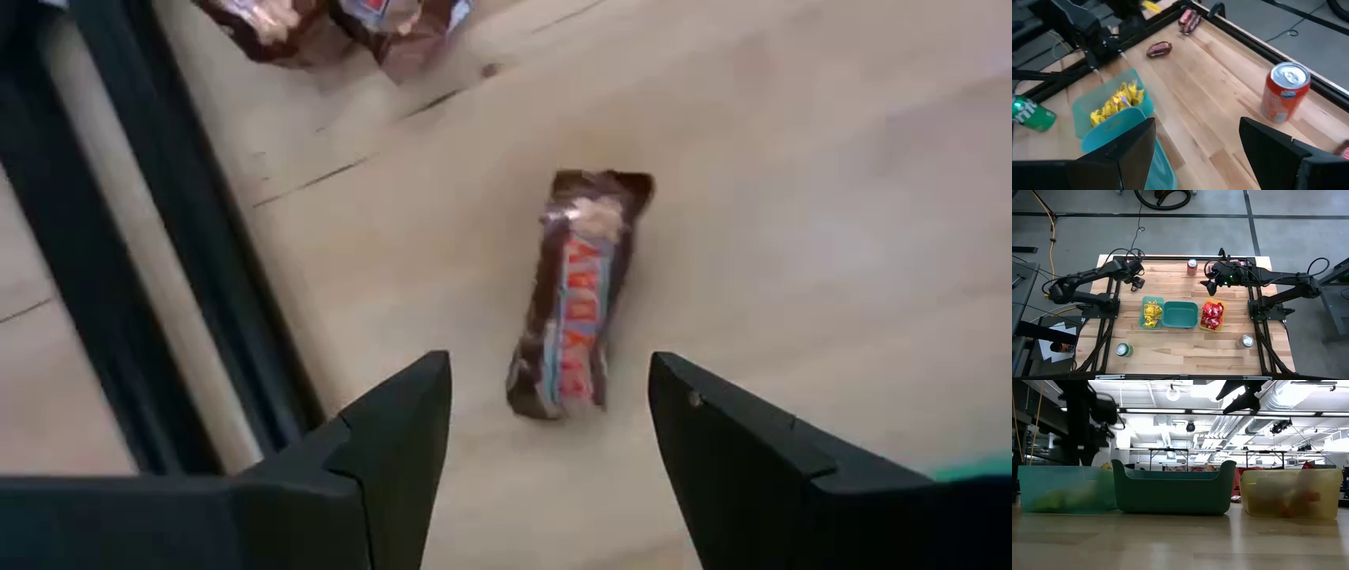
The distance separating the brown candy bar at pixel (575, 294) from the fingertips is 0.059 m.
